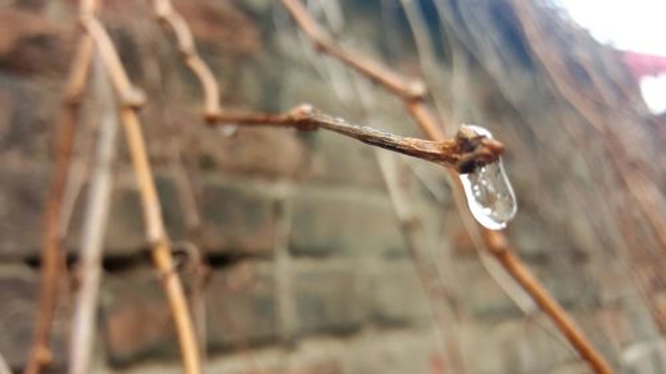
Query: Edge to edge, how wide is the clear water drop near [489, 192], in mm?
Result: Something like 6 mm.
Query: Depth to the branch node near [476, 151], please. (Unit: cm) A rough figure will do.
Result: Estimated at 15 cm.
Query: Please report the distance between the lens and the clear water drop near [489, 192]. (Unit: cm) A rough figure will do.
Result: About 16 cm from the camera.
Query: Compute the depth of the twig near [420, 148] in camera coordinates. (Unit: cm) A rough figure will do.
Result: I'd say 15 cm.
